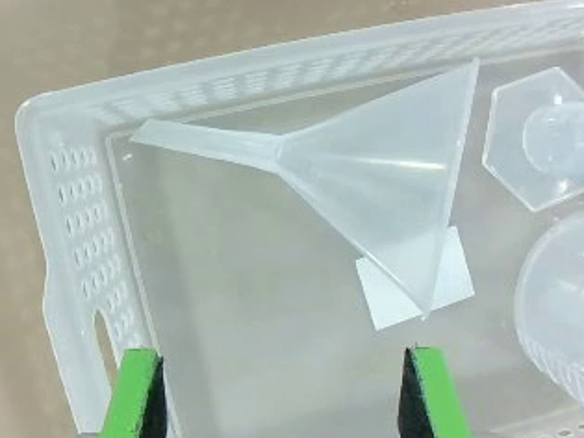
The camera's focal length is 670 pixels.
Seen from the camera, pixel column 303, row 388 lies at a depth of 31cm.
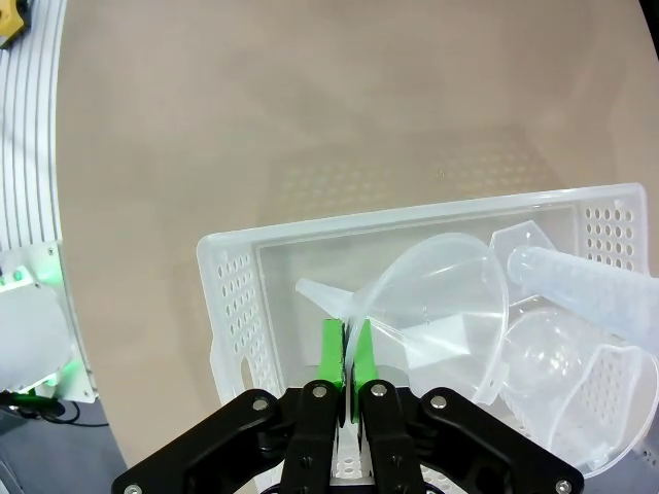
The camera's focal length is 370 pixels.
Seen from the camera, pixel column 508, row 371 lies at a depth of 26cm.
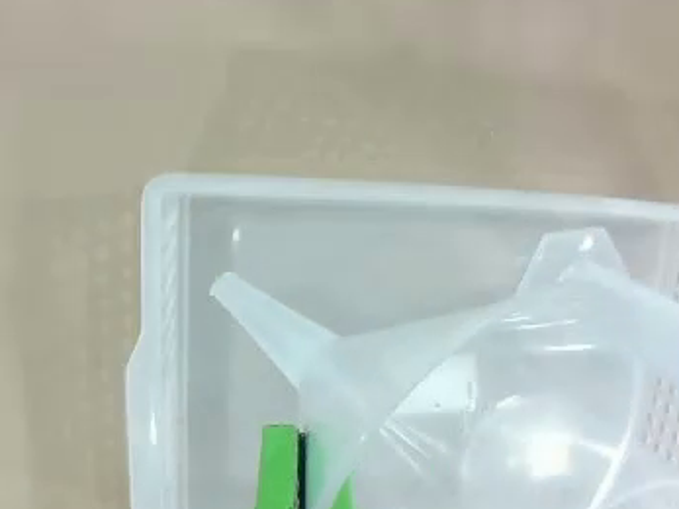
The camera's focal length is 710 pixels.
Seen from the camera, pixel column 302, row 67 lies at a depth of 31cm.
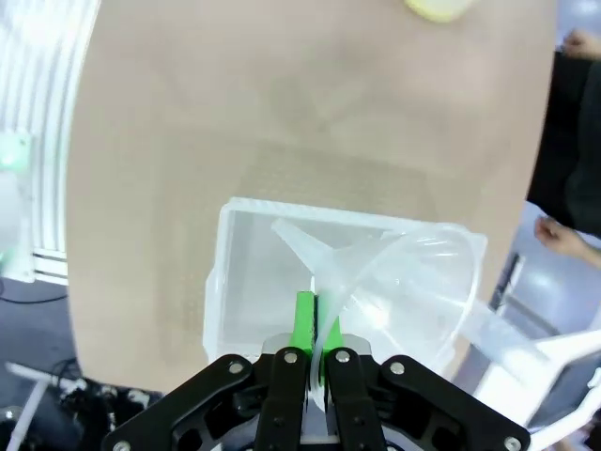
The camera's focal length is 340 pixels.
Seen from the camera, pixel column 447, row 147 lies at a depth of 38cm.
